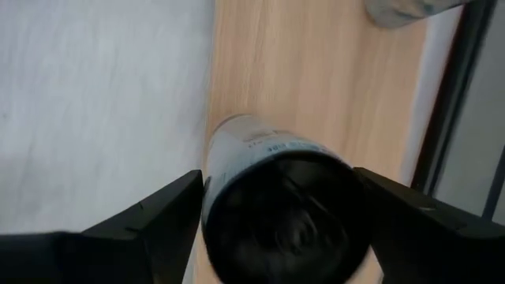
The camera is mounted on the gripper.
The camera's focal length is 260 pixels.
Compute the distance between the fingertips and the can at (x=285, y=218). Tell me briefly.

The fingertips are 2.4 cm from the can at (x=285, y=218).

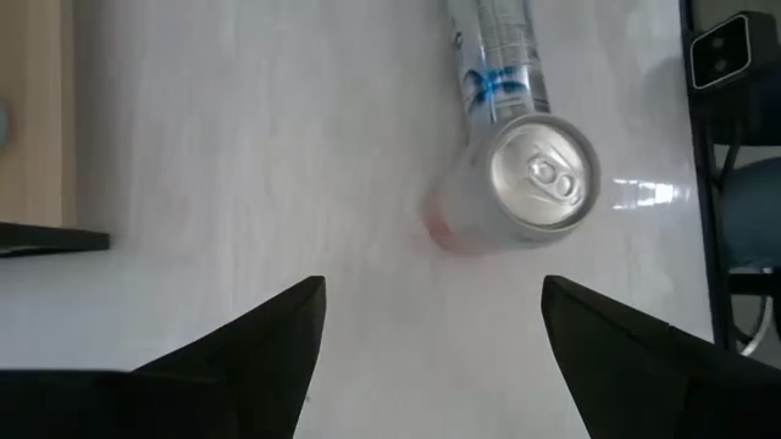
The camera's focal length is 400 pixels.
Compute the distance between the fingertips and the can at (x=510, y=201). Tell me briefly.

The fingertips are 8.0 cm from the can at (x=510, y=201).

